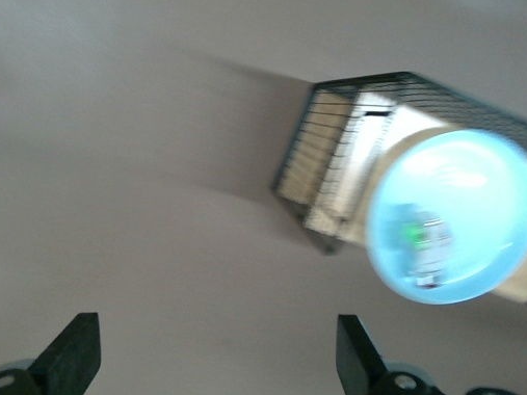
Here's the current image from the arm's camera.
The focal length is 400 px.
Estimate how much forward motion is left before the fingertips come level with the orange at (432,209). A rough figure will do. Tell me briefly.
The camera can't see the orange from here.
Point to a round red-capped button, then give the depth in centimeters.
There isn't a round red-capped button in this view.
